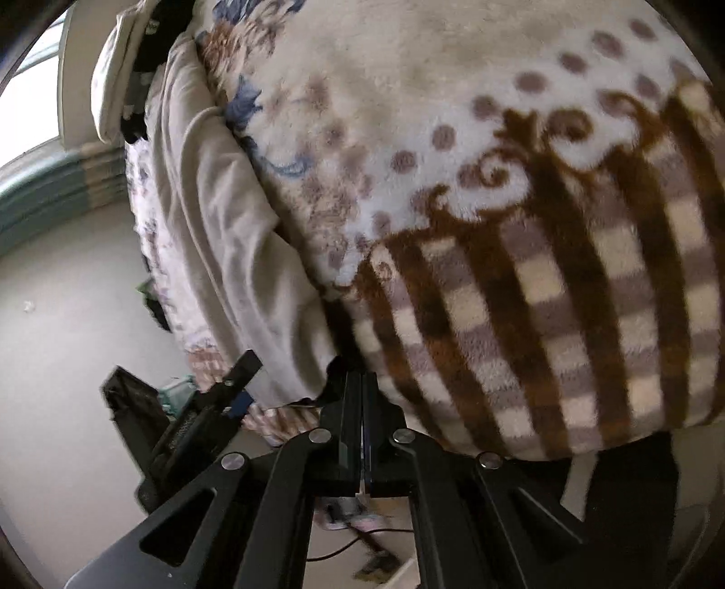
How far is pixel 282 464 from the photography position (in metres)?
0.064

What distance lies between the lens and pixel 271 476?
59mm

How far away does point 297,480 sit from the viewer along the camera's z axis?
0.059 metres

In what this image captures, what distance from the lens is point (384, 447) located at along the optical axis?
78 mm

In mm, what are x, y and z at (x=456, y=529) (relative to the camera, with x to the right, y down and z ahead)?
(19, 47, 43)

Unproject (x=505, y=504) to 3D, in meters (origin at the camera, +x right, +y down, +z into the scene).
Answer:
(0.033, 0.046, 0.047)

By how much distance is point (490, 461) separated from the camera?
62 millimetres

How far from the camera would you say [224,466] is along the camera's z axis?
59 mm

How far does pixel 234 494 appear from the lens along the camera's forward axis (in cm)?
5.0

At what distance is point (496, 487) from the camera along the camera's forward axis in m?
0.053

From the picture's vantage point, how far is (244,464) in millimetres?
61

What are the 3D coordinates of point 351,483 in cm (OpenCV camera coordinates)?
(-0.3, 4.8, 6.6)
